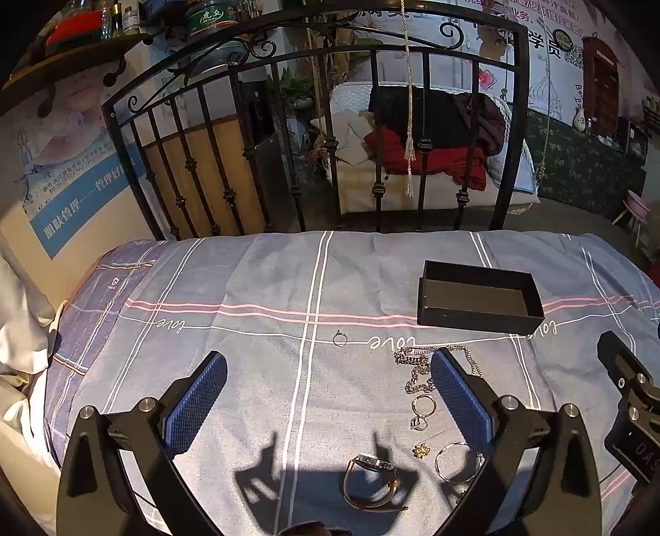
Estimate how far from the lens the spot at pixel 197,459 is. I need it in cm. approx. 21.2 cm
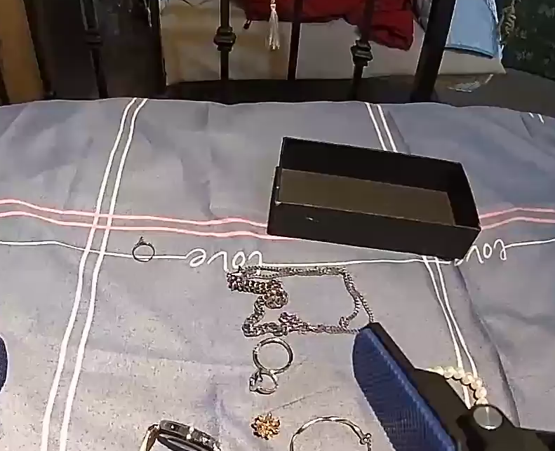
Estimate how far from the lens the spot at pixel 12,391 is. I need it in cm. approx. 24.5 cm
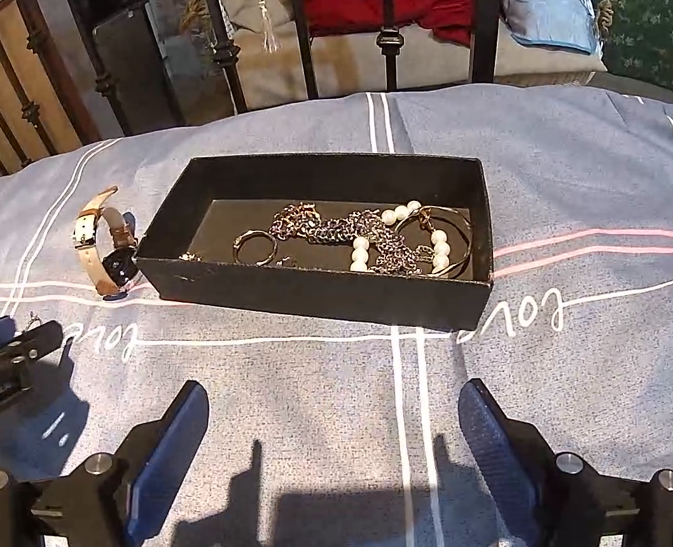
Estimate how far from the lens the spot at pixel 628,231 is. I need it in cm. approx. 20.5 cm
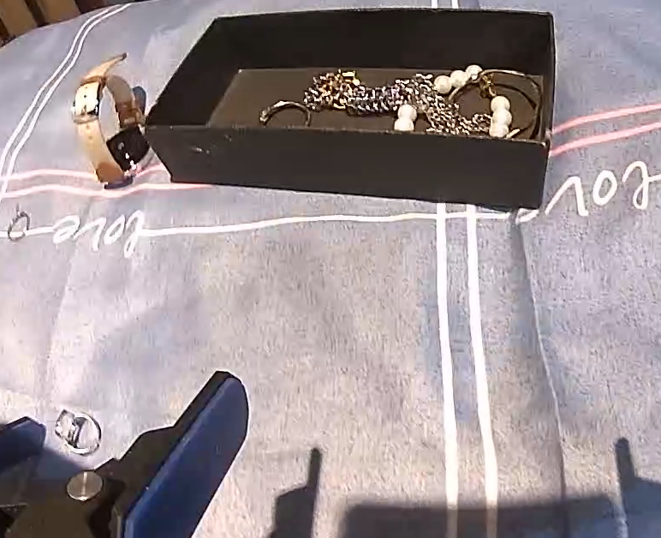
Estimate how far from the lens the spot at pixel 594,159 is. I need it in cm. approx. 21.2 cm
